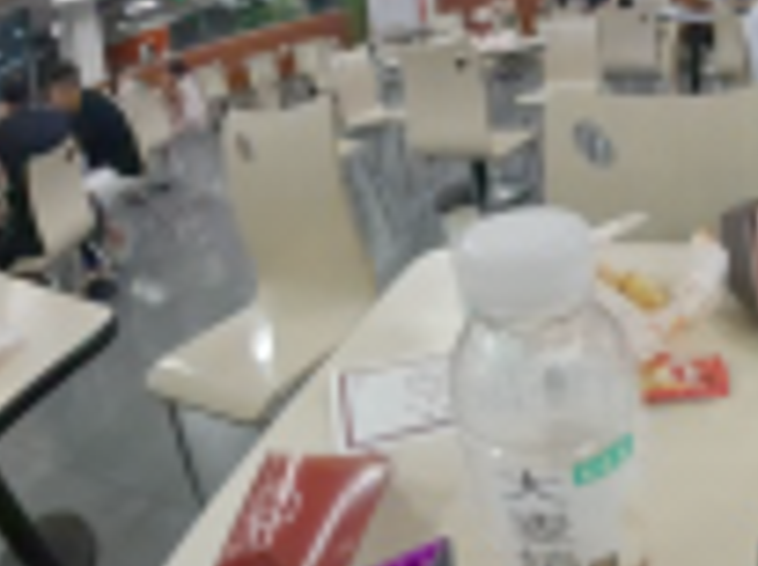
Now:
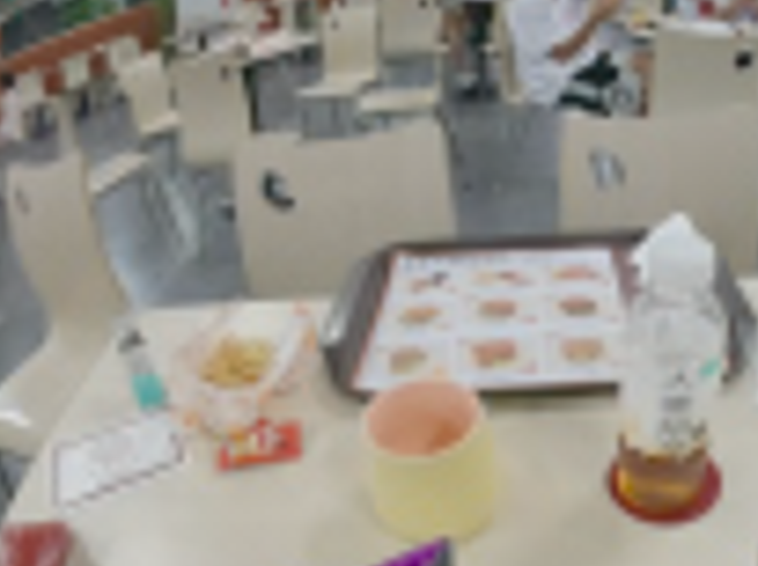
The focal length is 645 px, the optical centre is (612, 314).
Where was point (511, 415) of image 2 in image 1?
out of view
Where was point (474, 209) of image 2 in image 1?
hidden
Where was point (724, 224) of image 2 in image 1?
out of view
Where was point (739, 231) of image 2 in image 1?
out of view
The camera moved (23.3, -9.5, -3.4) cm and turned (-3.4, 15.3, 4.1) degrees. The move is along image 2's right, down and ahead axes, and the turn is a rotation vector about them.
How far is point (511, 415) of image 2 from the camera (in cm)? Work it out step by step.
In image 1: out of view, so can't triangulate
Depth ≈ 55.8 cm
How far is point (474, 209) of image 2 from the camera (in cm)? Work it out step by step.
In image 1: hidden, so can't triangulate
Depth ≈ 300.3 cm
